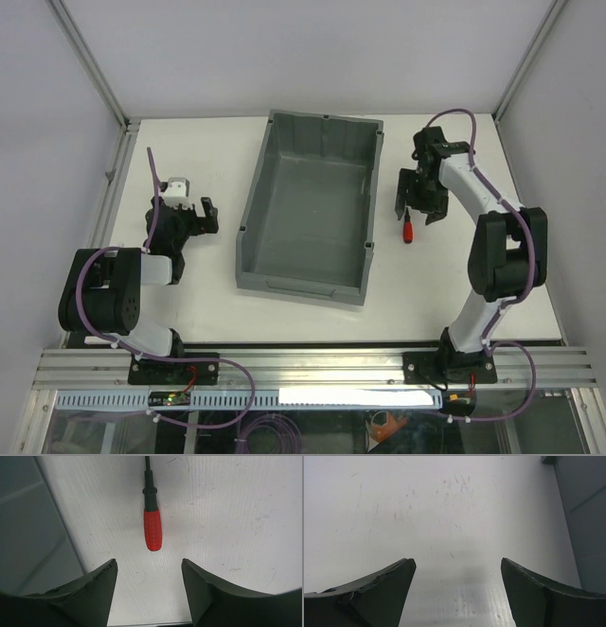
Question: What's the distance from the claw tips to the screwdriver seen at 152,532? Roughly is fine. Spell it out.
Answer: Five centimetres.

